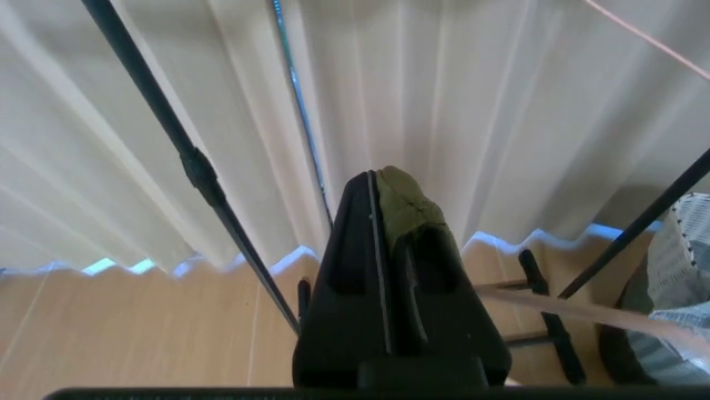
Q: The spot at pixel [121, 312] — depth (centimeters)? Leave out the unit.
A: 123.9
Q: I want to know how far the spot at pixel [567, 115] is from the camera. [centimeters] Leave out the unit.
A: 75.1
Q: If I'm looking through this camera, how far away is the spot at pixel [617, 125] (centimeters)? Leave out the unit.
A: 77.4
